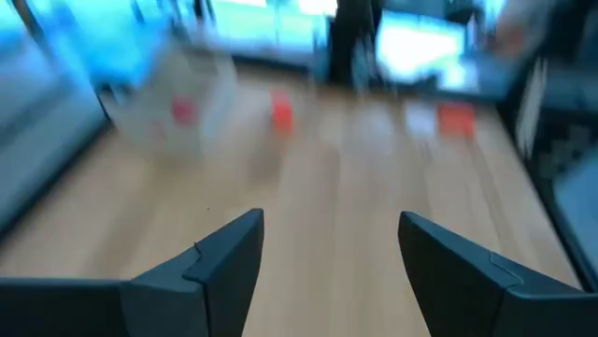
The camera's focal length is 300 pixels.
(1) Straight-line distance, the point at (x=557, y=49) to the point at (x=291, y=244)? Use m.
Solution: Looks like 0.592 m.
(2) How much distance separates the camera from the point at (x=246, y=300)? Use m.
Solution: Depth: 0.085 m.
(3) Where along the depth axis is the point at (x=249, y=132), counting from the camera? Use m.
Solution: 0.537 m or so.
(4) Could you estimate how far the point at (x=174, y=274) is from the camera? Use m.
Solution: About 0.061 m.
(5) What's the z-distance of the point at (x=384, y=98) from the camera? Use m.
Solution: It's 0.655 m away.
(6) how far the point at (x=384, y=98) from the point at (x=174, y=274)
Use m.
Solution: That's roughly 0.653 m.
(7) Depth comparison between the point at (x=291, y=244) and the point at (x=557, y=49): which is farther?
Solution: The point at (x=557, y=49), it's more distant.
